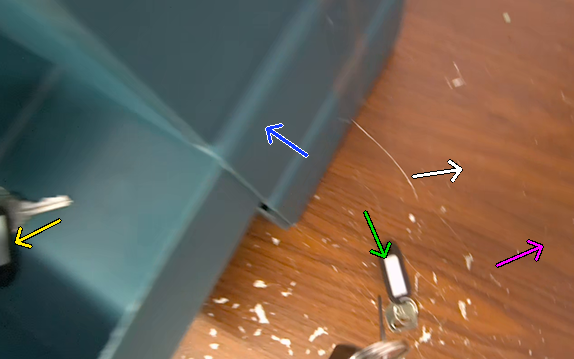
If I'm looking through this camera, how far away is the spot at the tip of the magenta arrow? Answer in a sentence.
The image puts the spot at the tip of the magenta arrow at a depth of 23.2cm.
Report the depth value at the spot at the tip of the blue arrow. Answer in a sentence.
Looking through the camera, the spot at the tip of the blue arrow is about 15.0cm away.
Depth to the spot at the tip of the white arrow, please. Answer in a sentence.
The spot at the tip of the white arrow appears at a camera distance of 26.9cm.
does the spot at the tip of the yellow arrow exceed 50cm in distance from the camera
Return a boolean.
False
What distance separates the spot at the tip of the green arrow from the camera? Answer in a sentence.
The image puts the spot at the tip of the green arrow at a depth of 24.3cm.
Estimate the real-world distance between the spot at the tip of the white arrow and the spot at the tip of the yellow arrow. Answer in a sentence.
As the crow flies, the spot at the tip of the white arrow to the spot at the tip of the yellow arrow is 35.0cm.
